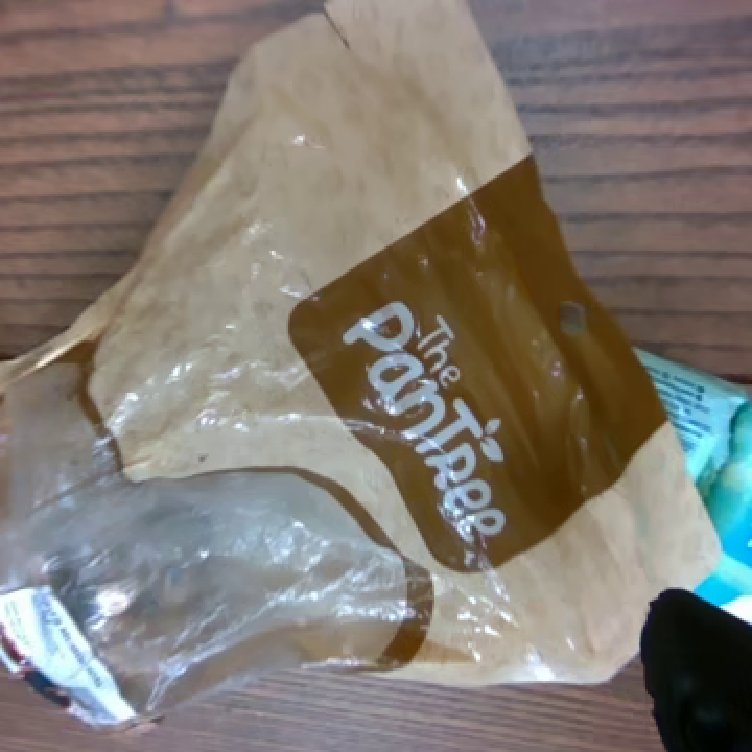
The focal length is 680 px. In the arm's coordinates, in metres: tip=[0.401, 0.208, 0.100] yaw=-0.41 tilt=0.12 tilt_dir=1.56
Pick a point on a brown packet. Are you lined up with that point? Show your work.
Brown packet: pixel (322, 462)
Spot straight below the gripper: (331, 467)
Offset right in the picture ~ -0.002 m
Offset up in the picture ~ 0.000 m
Picture right, in the arm's axes = (cos(yaw), sin(yaw)) = (cos(-0.41), sin(-0.41)) = (0.917, -0.399)
Picture up, in the arm's axes = (-sin(yaw), cos(yaw)) = (0.399, 0.917)
Move = offset right * picture right + offset up * picture up = -0.002 * (0.917, -0.399) + 0.000 * (0.399, 0.917) = (-0.002, 0.001) m
New position = tip + move = (0.401, 0.208) + (-0.002, 0.001) = (0.399, 0.209) m
Distance to move = sqrt((-0.002)**2 + 0.001**2) = 0.002 m
Lined up (within 0.02 m)? 0.002 < 0.02, so yes
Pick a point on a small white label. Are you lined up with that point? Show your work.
Small white label: pixel (40, 627)
Spot straight below the gripper: (331, 467)
Offset right in the picture ~ -0.081 m
Offset up in the picture ~ -0.065 m
Picture right, in the arm's axes = (cos(yaw), sin(yaw)) = (cos(-0.41), sin(-0.41)) = (0.917, -0.399)
Picture up, in the arm's axes = (-sin(yaw), cos(yaw)) = (0.399, 0.917)
Move = offset right * picture right + offset up * picture up = -0.081 * (0.917, -0.399) + (-0.065) * (0.399, 0.917) = (-0.100, -0.027) m
New position = tip + move = (0.401, 0.208) + (-0.100, -0.027) = (0.301, 0.181) m
Distance to move = sqrt((-0.100)**2 + (-0.027)**2) = 0.104 m
Lined up (within 0.02 m)? 0.104 >= 0.02, so no
